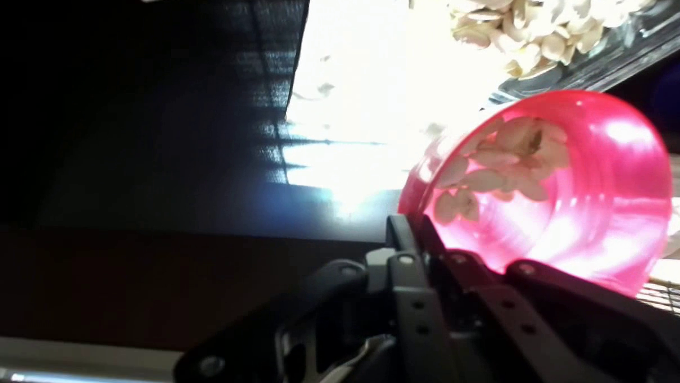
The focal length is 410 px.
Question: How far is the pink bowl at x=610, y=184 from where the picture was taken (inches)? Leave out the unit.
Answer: 7.4

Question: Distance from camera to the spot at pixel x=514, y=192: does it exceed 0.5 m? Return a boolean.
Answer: False

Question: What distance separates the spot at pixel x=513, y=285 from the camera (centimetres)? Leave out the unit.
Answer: 11.8

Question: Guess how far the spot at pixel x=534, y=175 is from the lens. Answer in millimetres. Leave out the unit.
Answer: 201

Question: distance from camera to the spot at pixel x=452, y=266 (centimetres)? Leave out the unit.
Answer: 12.3

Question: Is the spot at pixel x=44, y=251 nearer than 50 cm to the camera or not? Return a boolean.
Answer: False

